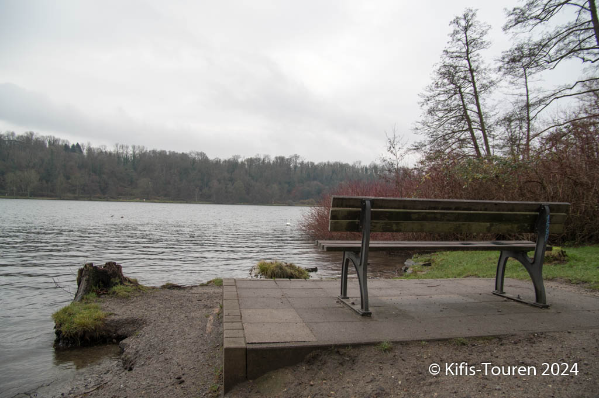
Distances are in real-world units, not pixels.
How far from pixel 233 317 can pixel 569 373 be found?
269cm

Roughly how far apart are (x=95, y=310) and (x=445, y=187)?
1140 centimetres

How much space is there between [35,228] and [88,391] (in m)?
27.3

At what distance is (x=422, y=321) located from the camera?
3762mm

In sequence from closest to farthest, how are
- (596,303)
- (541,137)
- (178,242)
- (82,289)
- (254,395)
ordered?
(254,395) → (596,303) → (82,289) → (541,137) → (178,242)

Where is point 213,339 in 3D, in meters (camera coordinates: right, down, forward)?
(-0.93, 1.51, 4.19)

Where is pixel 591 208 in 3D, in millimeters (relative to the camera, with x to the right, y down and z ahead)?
(7344, 250, 9828)

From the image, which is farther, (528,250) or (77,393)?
(528,250)

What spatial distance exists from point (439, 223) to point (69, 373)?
423 cm

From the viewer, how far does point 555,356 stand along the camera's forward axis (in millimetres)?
3082

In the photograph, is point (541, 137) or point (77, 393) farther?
point (541, 137)

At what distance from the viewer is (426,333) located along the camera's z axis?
11.2 ft

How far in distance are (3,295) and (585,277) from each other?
36.3 ft

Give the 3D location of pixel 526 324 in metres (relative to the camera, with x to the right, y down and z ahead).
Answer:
(2.19, 1.21, 3.77)

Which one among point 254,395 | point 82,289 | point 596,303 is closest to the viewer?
point 254,395

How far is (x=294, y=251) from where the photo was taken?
18781 millimetres

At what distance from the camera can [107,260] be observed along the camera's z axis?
45.6ft

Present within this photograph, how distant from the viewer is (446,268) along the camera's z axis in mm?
9531

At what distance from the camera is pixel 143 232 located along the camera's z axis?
26.4m

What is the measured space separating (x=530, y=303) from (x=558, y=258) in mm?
4063

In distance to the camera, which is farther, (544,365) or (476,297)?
(476,297)

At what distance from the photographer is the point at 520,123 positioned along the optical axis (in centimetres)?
1549

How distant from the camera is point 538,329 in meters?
3.59
